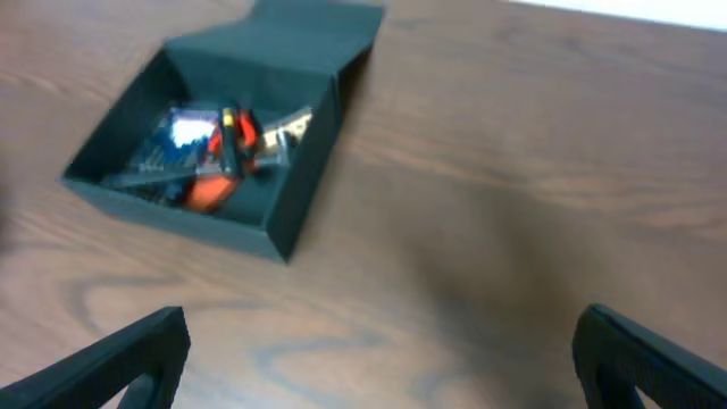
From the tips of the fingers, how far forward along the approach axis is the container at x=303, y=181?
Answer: Around 25.4 cm to go.
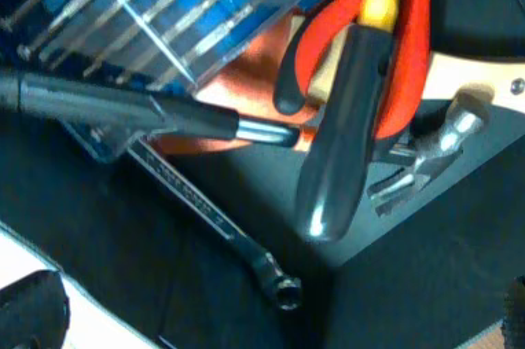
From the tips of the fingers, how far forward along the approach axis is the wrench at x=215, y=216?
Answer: Around 9.1 cm to go.
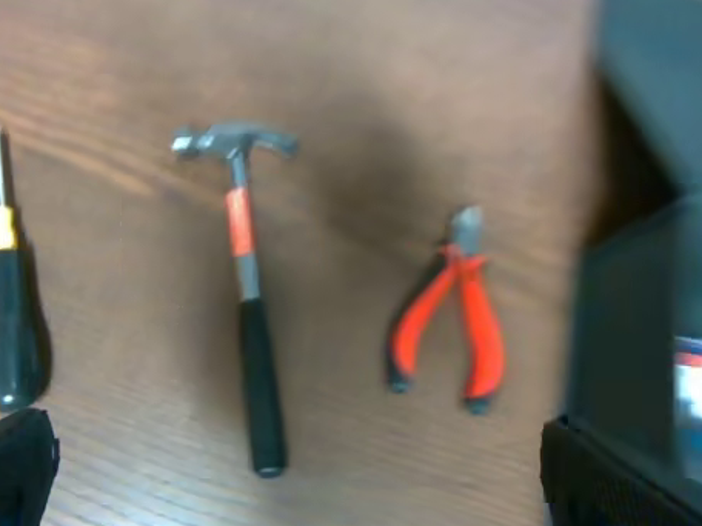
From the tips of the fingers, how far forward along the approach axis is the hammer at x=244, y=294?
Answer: Around 14.9 cm to go.
